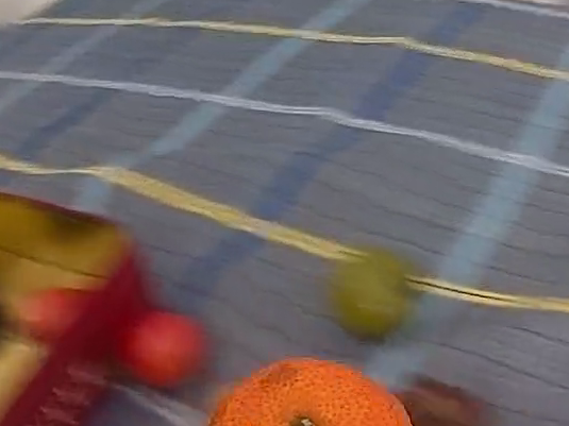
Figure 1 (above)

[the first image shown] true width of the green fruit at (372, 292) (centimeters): 3.7
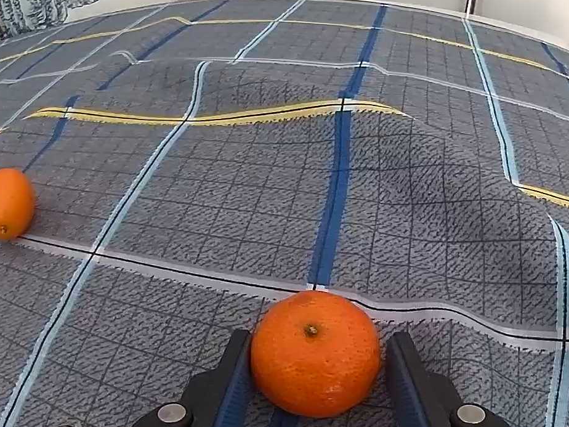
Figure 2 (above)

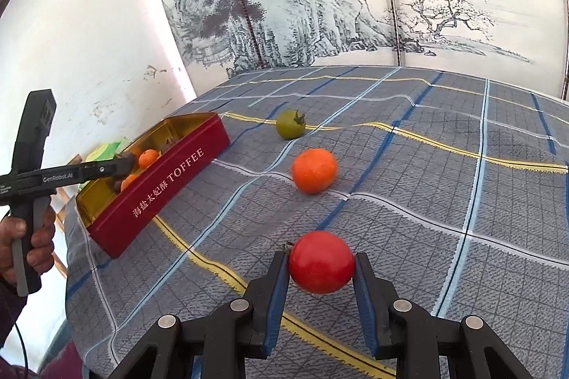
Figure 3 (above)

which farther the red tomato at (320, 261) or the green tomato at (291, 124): green tomato
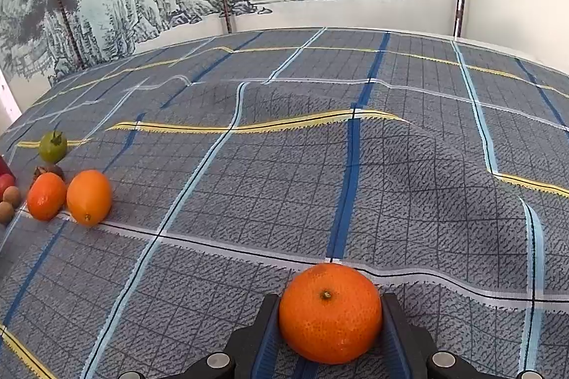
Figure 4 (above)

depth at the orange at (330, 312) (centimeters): 9.9
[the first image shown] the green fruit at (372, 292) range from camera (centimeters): 26.0
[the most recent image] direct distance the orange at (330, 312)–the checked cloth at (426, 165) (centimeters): 10.2
